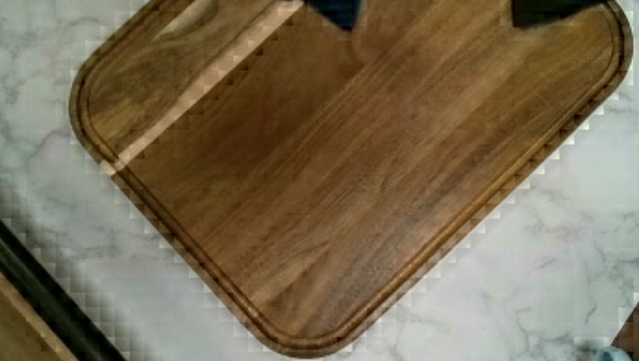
Does the photo show a wooden tray? yes
